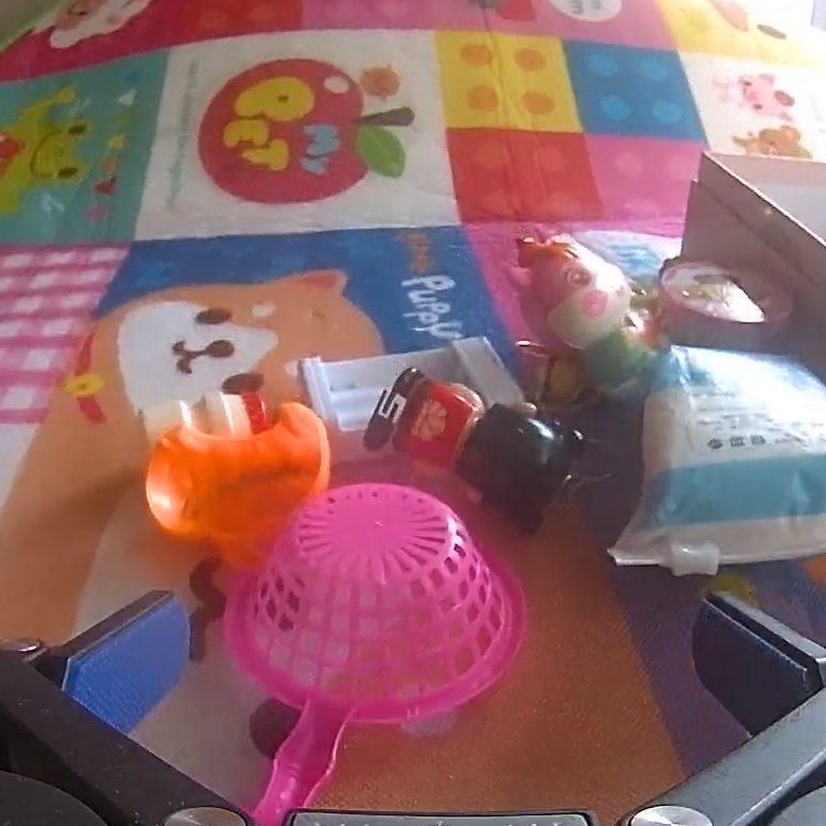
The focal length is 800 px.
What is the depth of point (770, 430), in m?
0.213
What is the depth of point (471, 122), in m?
0.518
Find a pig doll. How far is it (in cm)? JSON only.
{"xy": [578, 300], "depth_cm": 27.9}
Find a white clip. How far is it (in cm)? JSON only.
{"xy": [348, 396], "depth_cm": 28.1}
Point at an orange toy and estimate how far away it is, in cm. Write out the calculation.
Position in the image: (233, 478)
Edges: (171, 537), (295, 402)
Size in the image = √((295 − 171)² + (537 − 402)²) = 183 px
Actual size ≈ 5.5 cm
Depth = focal length × actual size ÷ size in the image = 800 × 5.5 ÷ 183 = 24.0 cm
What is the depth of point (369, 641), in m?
0.183
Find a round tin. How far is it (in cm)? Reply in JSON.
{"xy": [718, 304], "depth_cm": 29.2}
